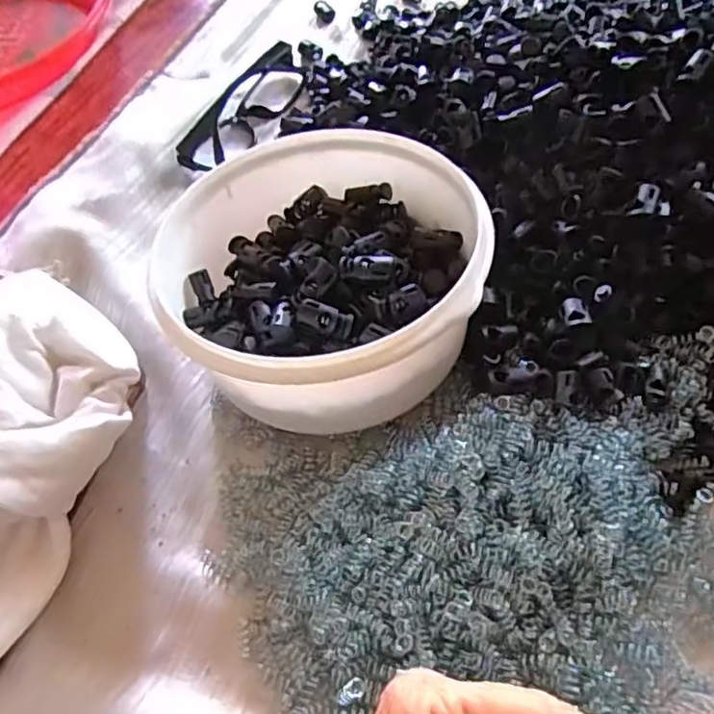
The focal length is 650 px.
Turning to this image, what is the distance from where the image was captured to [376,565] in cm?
28.6

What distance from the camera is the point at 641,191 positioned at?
0.320 metres

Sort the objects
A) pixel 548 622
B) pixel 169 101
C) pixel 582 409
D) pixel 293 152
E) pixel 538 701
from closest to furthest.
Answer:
pixel 538 701 < pixel 548 622 < pixel 582 409 < pixel 293 152 < pixel 169 101

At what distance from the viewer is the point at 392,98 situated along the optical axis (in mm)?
417

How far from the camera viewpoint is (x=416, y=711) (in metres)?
0.190

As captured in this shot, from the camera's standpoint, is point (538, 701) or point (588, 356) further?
point (588, 356)

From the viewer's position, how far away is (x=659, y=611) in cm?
28.3

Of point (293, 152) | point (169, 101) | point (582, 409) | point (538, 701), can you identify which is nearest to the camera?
point (538, 701)

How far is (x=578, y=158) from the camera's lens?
1.118 ft

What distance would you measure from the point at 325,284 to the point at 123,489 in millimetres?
149

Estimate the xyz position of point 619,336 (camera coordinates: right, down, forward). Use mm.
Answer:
(128, -10, 319)

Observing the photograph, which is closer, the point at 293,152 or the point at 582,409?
the point at 582,409

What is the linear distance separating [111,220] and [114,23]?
0.255m

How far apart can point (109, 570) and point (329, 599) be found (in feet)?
0.364

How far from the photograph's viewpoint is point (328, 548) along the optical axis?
0.294 meters

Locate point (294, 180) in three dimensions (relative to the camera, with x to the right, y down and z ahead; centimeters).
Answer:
(-3.6, -10.2, 37.6)

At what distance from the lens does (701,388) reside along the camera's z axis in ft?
1.030

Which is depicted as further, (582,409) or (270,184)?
(270,184)

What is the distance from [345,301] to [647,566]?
0.181 meters

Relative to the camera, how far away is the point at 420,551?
285 mm

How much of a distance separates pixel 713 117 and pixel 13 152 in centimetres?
46.8

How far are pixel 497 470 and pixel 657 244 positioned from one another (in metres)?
0.137

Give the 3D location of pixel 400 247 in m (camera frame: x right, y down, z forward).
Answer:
(0.023, -0.058, 0.345)
